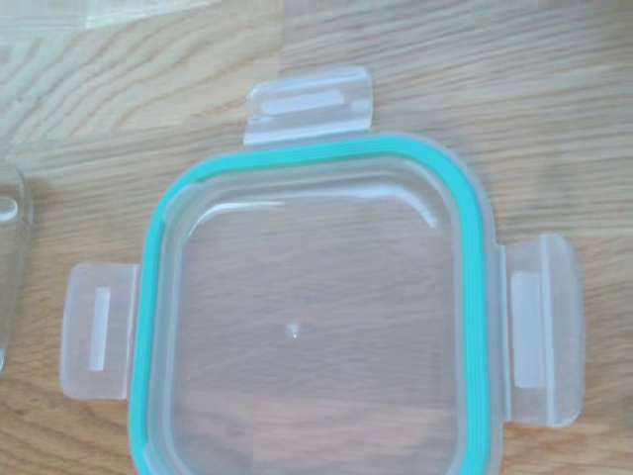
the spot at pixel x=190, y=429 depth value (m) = 0.21
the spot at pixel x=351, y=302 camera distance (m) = 0.20
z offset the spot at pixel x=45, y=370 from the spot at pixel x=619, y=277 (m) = 0.07
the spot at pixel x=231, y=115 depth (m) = 0.23
